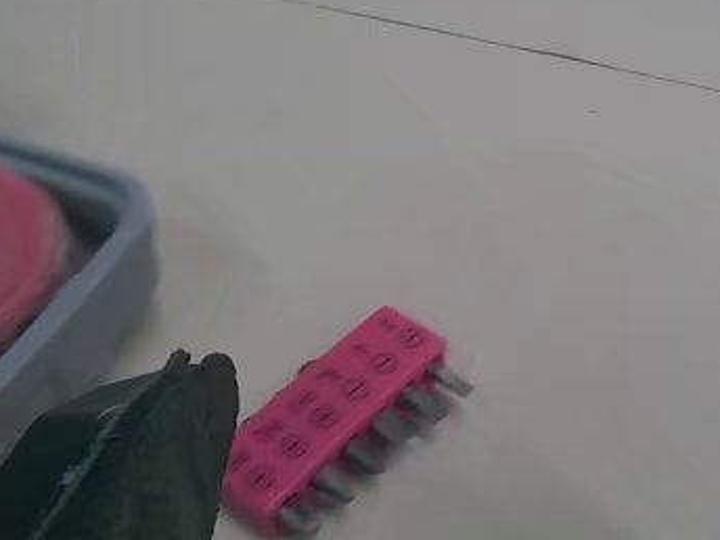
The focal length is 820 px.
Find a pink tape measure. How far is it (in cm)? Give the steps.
Pixel: (369, 394)
Endpoints: (237, 514), (436, 335)
Span in pixels = √((436 − 237)² + (514 − 335)²) = 268 px
Real span ≈ 4.8 cm
Depth = focal length × real span ÷ span in pixels = 820 × 4.8 ÷ 268 = 14.7 cm
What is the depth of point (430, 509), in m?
0.143
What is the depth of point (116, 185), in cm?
15.6
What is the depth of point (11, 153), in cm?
16.3
